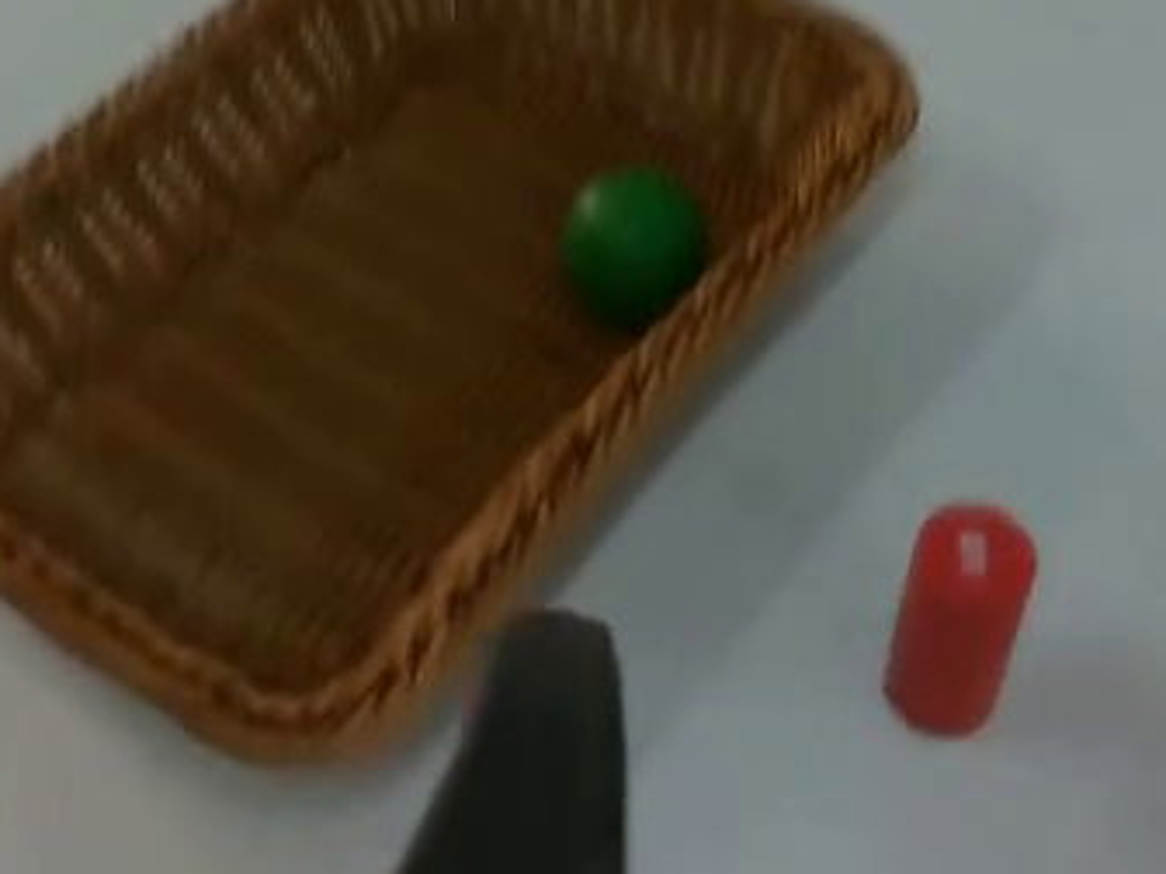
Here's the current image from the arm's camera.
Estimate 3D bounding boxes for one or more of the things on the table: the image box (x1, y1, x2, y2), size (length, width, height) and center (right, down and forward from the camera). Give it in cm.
1. red cylinder: [885, 503, 1038, 735]; [2.9, 2.8, 6.4]; [9.2, 4.8, 54.7] cm

